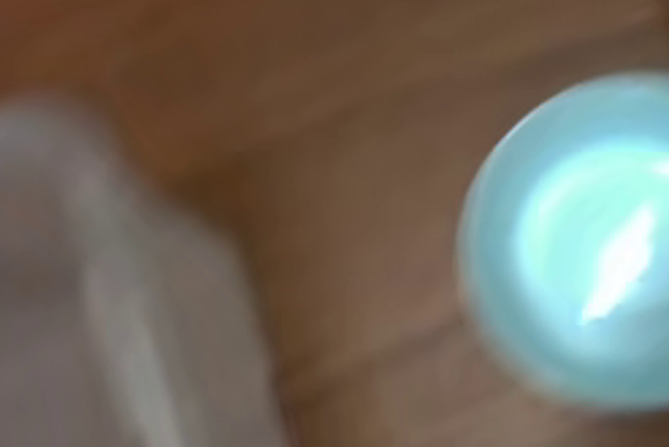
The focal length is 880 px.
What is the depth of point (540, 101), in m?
0.377
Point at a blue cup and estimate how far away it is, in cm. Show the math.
Pixel: (635, 215)
Opposite edges: (633, 74), (633, 410)
Size in pixels = 410 - 74 = 336 px
Physical size ~ 13.7 cm
Distance from the camera = focal length * physical size / size in pixels = 880 * 13.7 / 336 = 35.9 cm
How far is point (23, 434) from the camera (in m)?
0.409
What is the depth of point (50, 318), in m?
0.411
